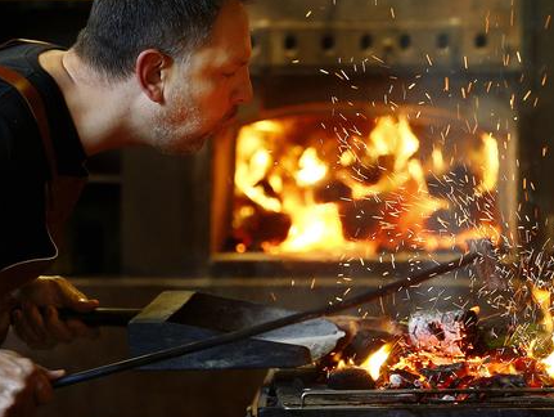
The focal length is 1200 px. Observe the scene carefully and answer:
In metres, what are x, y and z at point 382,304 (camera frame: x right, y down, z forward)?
(0.37, 0.34, 4.28)

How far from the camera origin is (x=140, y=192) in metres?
4.80

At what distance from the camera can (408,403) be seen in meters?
2.53

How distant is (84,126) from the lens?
2.53m

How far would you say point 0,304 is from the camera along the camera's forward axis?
2.59 meters

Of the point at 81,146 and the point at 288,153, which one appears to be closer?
the point at 81,146

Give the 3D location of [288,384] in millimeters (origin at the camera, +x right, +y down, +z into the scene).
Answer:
(26, 402, 2756)

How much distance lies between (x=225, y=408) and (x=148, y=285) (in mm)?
582

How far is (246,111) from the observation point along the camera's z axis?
4.78 meters

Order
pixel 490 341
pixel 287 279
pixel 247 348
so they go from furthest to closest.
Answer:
pixel 287 279 > pixel 490 341 > pixel 247 348

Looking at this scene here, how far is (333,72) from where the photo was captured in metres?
4.74

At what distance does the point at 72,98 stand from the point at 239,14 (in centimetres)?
40

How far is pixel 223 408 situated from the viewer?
478cm

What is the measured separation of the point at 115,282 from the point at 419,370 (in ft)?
7.24

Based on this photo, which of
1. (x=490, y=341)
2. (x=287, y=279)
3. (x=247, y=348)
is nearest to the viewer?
(x=247, y=348)

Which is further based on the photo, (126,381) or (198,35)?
(126,381)

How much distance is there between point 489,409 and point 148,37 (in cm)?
104

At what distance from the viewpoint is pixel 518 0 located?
468 cm

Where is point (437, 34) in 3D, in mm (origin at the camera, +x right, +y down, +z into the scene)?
(626, -679, 4671)

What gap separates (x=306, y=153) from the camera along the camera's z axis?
482 cm

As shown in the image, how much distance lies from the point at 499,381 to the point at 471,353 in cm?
28

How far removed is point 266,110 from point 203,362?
2.41m

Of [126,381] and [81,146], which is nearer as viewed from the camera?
[81,146]
